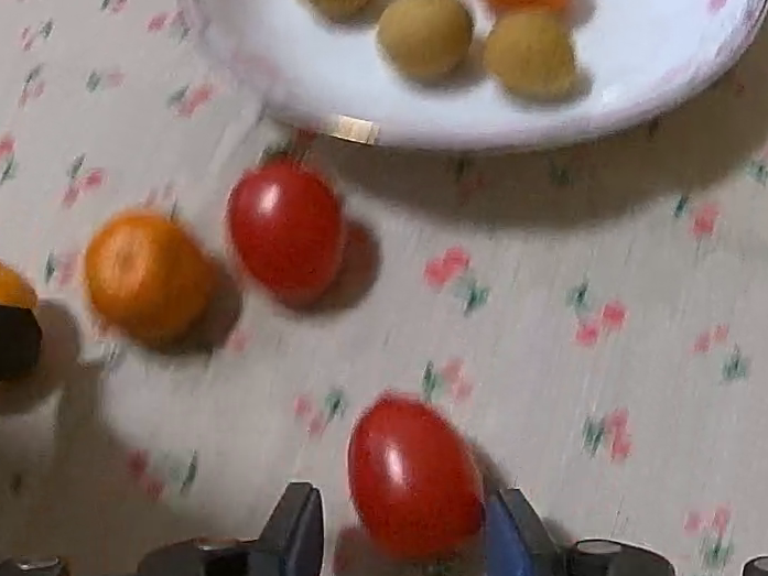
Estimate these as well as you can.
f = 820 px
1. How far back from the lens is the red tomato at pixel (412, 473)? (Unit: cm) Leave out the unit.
14.5
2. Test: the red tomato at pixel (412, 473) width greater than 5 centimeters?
no
